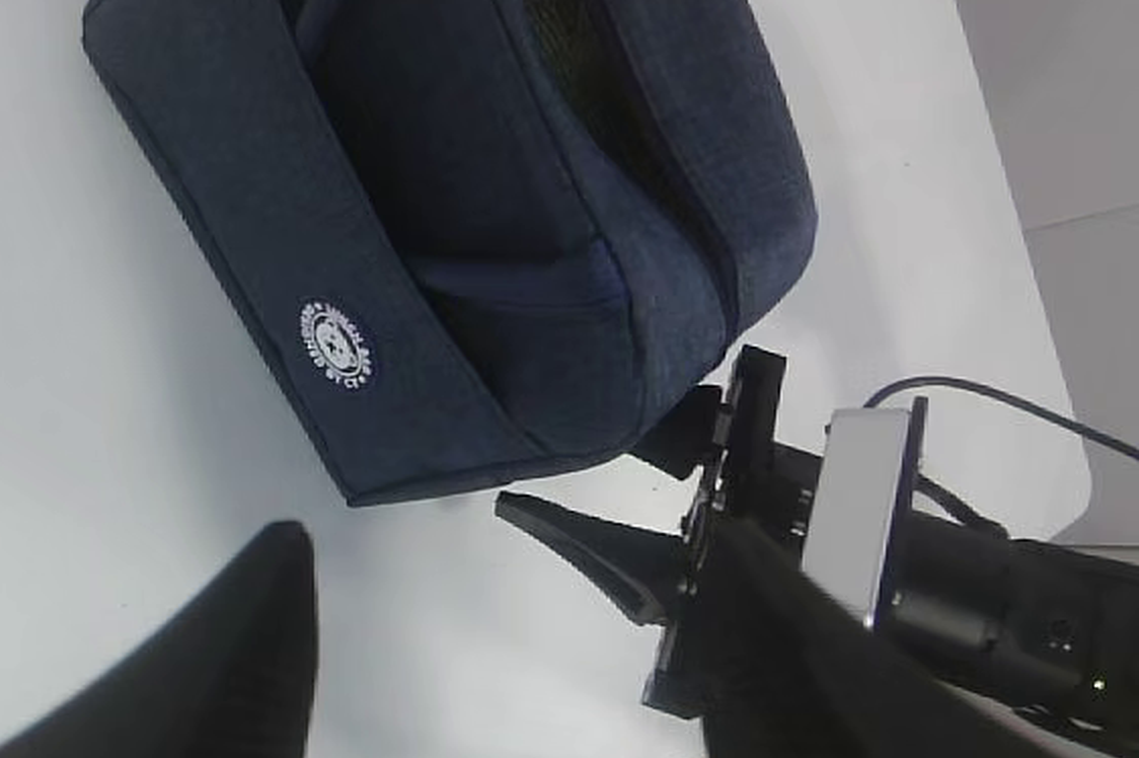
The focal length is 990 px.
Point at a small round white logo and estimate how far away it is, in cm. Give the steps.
Position in the image: (339, 351)
Edge pixels: (304, 309), (368, 383)
Size in pixels = √((368 − 304)² + (383 − 309)²) = 98 px
Physical size ≈ 3.5 cm
Distance = focal length × physical size ÷ size in pixels = 990 × 3.5 ÷ 98 = 35.4 cm
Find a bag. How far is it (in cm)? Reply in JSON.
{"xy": [461, 122], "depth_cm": 27.9}
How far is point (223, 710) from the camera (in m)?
0.083
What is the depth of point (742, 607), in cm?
10.0
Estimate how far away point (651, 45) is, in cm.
32.1
